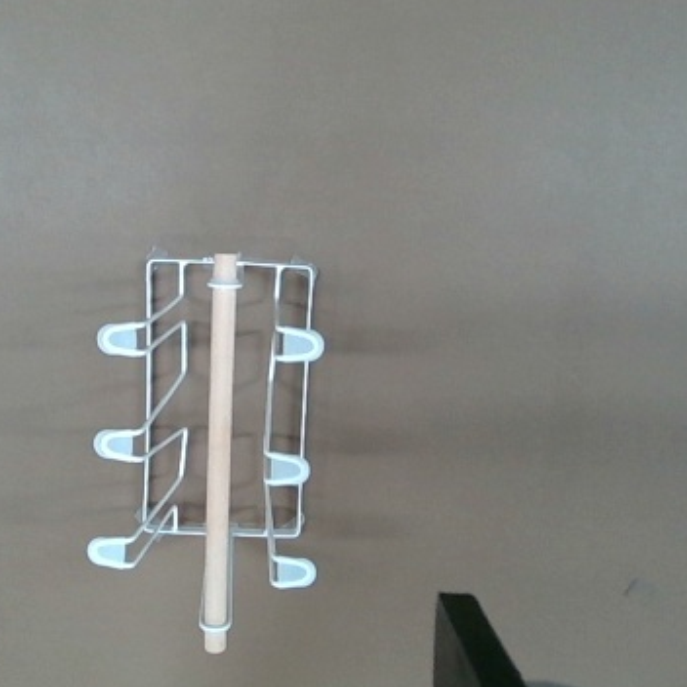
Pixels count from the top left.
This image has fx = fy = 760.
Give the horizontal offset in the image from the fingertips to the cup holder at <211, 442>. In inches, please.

Roughly 0.8 in to the left.

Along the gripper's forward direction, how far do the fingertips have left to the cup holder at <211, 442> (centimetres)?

Close to 29.2 cm.

